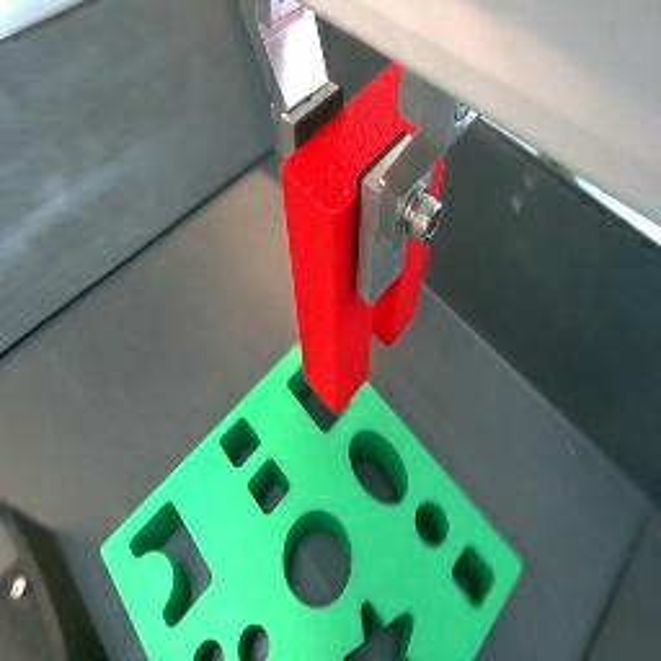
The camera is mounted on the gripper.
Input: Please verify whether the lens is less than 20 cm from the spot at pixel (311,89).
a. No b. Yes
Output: b. Yes
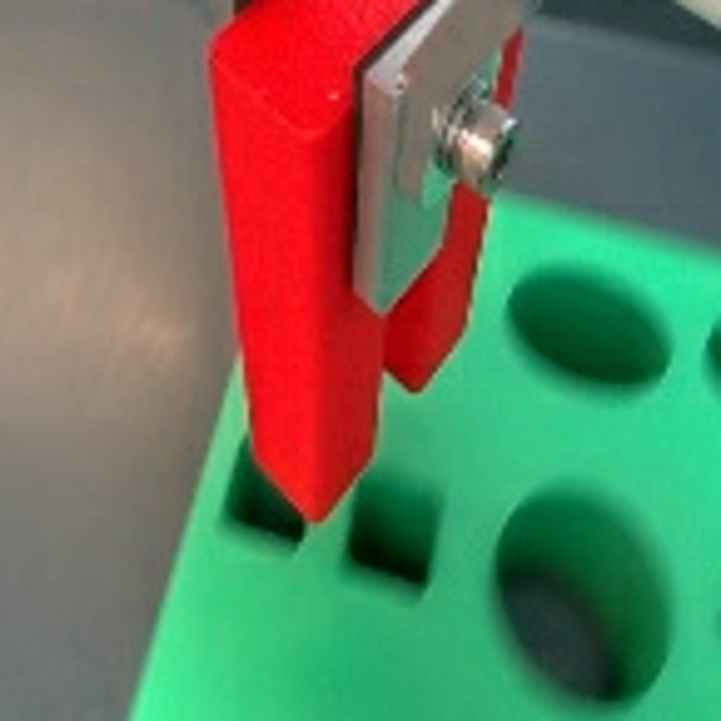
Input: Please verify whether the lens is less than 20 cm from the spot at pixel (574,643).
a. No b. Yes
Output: a. No
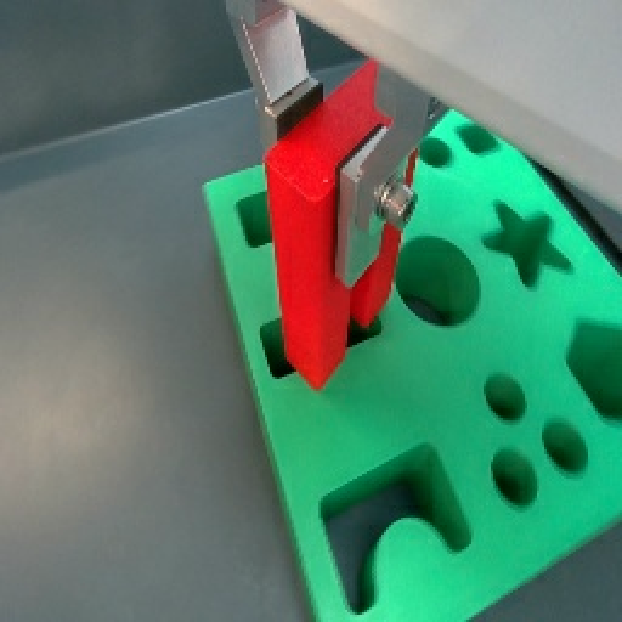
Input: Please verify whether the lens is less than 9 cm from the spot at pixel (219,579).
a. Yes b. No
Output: b. No
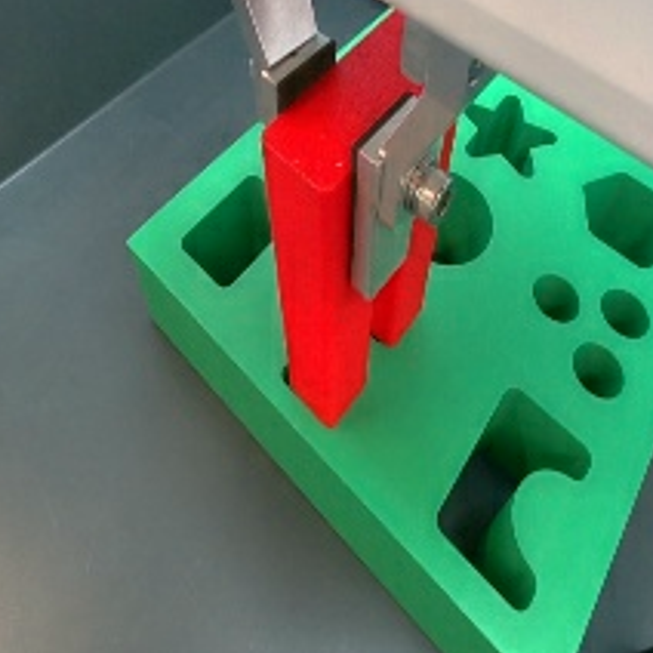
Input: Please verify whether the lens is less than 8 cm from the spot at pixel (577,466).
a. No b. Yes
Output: a. No
